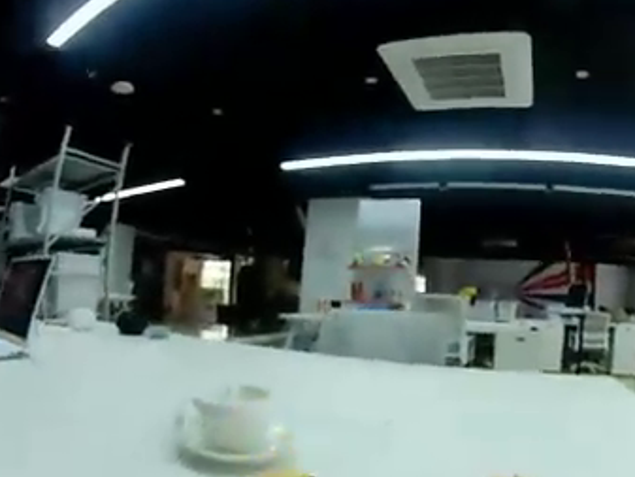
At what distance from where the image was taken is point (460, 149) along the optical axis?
3958mm

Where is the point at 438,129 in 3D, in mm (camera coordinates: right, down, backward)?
(1128, -1094, -3672)

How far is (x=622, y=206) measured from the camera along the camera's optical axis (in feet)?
14.412

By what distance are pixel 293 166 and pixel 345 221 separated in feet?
3.919

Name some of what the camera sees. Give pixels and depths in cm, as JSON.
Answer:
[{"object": "cup", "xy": [234, 417], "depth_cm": 38.5}]

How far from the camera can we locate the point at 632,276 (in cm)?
429.3

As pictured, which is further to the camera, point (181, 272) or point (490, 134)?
point (181, 272)

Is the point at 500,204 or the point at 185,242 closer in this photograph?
the point at 500,204

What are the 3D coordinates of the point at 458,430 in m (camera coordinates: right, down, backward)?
(0.197, 0.276, -0.498)

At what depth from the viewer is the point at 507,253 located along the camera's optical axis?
4903mm

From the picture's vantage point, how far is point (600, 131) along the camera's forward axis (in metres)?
2.941

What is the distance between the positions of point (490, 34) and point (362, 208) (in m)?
2.899

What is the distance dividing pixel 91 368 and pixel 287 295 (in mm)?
4702

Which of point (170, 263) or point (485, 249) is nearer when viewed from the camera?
point (485, 249)

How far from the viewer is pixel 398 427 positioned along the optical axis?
1.720 ft

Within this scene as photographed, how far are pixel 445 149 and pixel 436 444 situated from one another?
12.931ft

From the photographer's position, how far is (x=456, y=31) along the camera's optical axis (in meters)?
2.042

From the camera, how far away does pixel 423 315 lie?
1261mm
